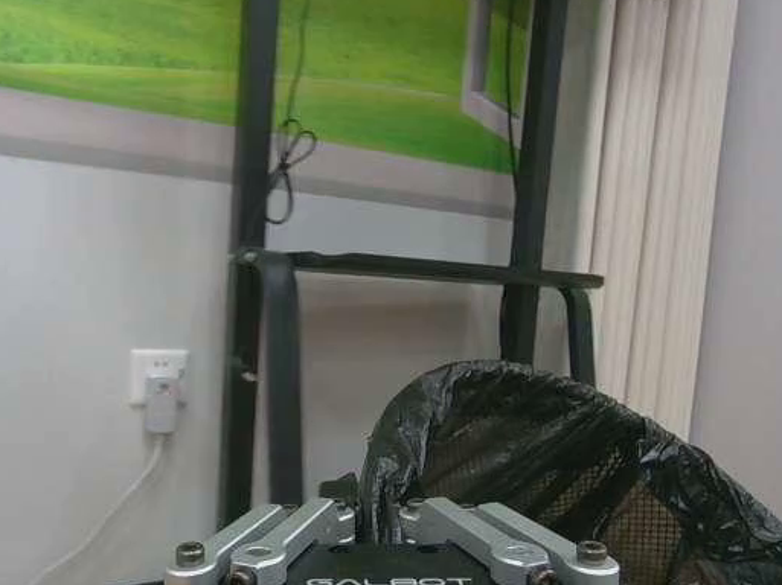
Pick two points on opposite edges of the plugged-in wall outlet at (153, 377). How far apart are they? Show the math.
True size ≈ 7.5 cm
Edge pixels: (130, 377), (182, 377)
Size in pixels = 182 − 130 = 52 px
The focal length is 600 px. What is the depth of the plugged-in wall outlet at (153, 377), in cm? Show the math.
Distance = focal length × true size / size in pixels = 600 × 7.5 / 52 = 86.5 cm
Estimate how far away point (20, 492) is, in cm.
84.8
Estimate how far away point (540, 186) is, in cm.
103.3
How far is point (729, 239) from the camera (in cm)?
121.5
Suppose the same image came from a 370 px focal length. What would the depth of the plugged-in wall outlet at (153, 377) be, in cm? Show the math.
Distance = focal length × true size / size in pixels = 370 × 7.5 / 52 = 53.4 cm
